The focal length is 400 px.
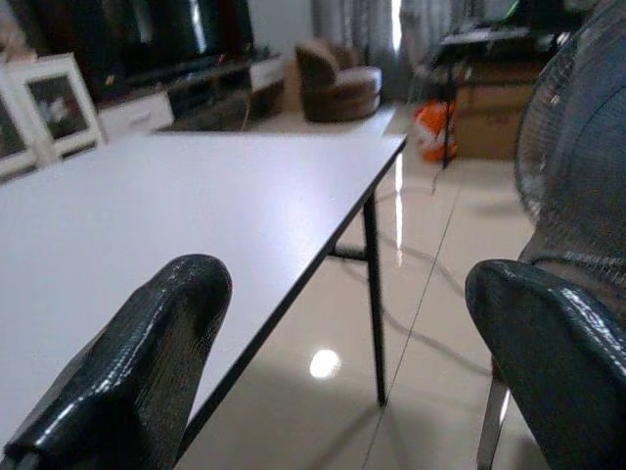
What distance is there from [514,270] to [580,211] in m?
0.61

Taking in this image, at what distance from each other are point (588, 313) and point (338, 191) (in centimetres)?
51.3

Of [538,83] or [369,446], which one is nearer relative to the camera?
[538,83]

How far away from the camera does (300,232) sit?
1.614 feet

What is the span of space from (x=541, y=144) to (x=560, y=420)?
0.61 m

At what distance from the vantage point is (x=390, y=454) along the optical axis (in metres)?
0.86

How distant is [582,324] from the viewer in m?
0.07

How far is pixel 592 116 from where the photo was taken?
20.50 inches

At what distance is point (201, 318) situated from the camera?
8.5 cm

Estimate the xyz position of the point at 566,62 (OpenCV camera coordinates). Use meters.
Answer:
(0.340, -0.233, 0.535)

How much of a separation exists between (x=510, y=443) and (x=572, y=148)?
638 mm

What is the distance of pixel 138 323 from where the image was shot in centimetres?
6.7

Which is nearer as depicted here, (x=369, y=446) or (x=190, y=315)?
(x=190, y=315)

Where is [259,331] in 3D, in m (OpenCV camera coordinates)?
(-0.050, 0.086, 0.353)

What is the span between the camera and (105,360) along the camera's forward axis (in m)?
0.06

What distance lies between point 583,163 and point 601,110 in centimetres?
7.2

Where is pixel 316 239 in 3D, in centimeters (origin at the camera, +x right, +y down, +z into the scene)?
(0.1, 0.6, 47.4)

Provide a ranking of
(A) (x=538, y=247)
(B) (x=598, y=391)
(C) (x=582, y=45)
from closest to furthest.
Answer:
(B) (x=598, y=391)
(C) (x=582, y=45)
(A) (x=538, y=247)

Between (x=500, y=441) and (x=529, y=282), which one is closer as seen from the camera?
(x=529, y=282)

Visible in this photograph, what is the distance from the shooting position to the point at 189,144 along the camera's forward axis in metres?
0.89

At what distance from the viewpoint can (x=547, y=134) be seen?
0.57 m

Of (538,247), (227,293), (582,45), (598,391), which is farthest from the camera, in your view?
(538,247)

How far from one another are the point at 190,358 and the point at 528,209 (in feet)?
2.18
